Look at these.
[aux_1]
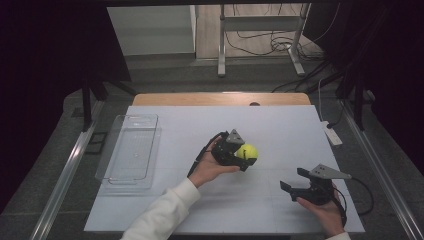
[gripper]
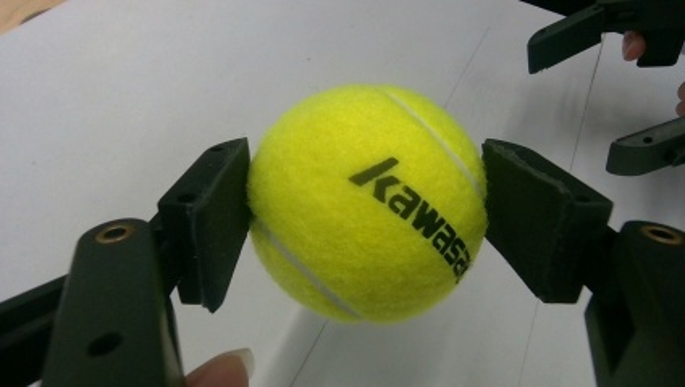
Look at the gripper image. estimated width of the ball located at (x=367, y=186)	5 centimetres
